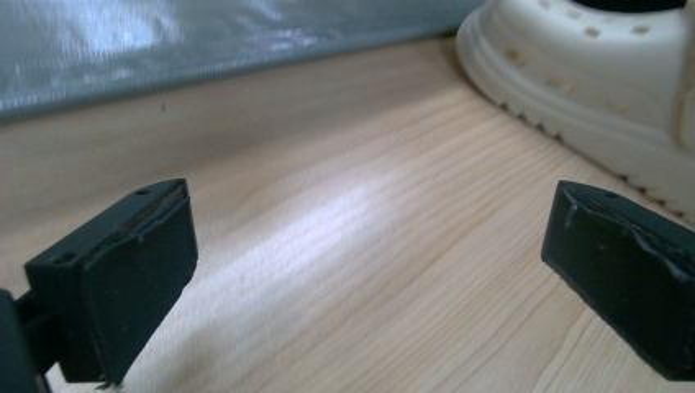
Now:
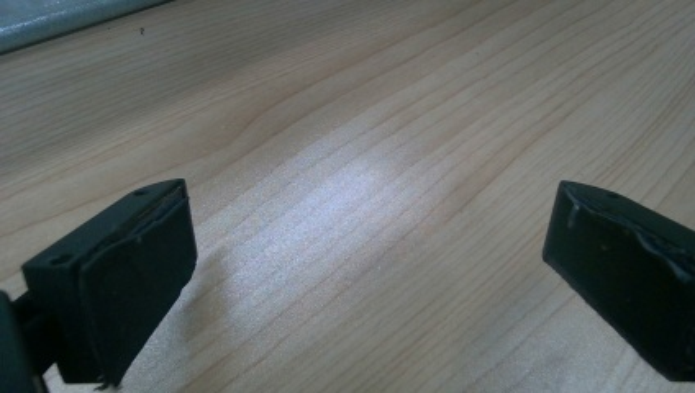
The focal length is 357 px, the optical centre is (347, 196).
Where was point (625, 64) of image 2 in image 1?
[537, 176]
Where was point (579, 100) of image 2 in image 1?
[503, 202]
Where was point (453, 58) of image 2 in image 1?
[411, 158]
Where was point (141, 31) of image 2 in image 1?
[163, 109]
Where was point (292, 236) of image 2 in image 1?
[276, 295]
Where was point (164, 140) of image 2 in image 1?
hidden
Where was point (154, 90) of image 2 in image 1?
[171, 161]
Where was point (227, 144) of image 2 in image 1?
[228, 213]
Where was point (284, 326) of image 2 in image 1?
[265, 371]
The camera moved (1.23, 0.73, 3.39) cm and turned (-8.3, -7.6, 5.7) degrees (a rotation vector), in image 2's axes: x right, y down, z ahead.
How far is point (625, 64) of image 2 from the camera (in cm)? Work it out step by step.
In image 1: (537, 176)
Lens distortion: small
With the camera's turn undone = (537, 176) rotated by (8.3, 7.6, -5.7) degrees = (602, 96)
Disparity in y = 96 − 64 = 32 px
Pixels from centre = 96 − 196 = -100 px
Depth = (focal length × move down − pixels from centre × move ahead) / disparity = (357 × 0.73 − (-100) × 3.39) / 32 = (260.61 − (-339)) / 32 = 599.61 / 32 = 18.7 cm
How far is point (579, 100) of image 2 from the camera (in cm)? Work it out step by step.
In image 1: (503, 202)
Lens distortion: small
With the camera's turn undone = (503, 202) rotated by (8.3, 7.6, -5.7) degrees = (563, 129)
Disparity in y = 129 − 100 = 29 px
Pixels from centre = 129 − 196 = -67 px
Depth = (focal length × move down − pixels from centre × move ahead) / disparity = (357 × 0.73 − (-67) × 3.39) / 29 = (260.61 − (-227.13)) / 29 = 487.74 / 29 = 16.8 cm
